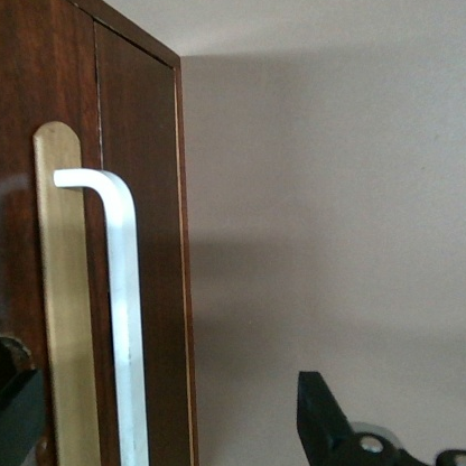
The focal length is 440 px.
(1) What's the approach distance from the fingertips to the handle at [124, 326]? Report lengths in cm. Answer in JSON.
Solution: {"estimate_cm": 1.8}
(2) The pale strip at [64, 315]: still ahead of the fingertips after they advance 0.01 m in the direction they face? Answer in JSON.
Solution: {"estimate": true}
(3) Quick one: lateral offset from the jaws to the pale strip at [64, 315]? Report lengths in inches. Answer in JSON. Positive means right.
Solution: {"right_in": -1.9}
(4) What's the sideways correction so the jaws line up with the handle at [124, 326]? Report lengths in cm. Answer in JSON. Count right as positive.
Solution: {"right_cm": -2.0}
